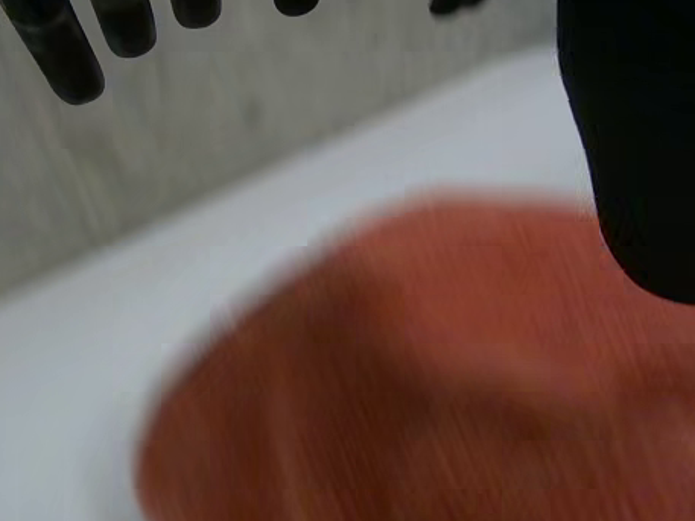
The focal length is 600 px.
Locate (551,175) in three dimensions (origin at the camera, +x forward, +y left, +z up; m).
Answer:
(0.415, -0.139, 0.059)

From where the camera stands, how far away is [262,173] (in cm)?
69.6

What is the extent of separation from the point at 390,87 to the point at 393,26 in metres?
0.08

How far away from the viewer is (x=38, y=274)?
57.8 centimetres

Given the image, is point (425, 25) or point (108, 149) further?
point (425, 25)

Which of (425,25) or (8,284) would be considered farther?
(425,25)

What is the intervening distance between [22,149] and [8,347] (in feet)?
0.68

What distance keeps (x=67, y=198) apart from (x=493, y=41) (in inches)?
24.57

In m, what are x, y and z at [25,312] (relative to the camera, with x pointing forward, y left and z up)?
(0.515, 0.287, -0.046)

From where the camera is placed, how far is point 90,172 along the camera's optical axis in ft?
1.92

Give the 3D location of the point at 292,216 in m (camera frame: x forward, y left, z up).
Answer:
(0.507, 0.047, 0.038)

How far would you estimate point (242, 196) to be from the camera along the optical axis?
63.7 centimetres

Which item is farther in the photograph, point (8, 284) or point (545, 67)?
point (545, 67)

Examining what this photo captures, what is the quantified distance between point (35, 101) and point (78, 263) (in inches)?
6.55

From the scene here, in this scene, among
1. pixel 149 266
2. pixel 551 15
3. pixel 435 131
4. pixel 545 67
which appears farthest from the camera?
pixel 551 15

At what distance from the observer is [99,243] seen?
606 mm

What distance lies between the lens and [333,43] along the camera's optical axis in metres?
0.72

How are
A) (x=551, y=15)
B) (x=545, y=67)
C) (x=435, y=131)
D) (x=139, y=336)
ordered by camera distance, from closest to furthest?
(x=139, y=336)
(x=435, y=131)
(x=545, y=67)
(x=551, y=15)

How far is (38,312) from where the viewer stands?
0.50 meters

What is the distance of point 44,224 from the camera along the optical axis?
0.57m

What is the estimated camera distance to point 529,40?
905 millimetres

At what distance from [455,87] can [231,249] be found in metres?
0.46

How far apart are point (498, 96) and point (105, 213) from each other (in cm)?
44.3
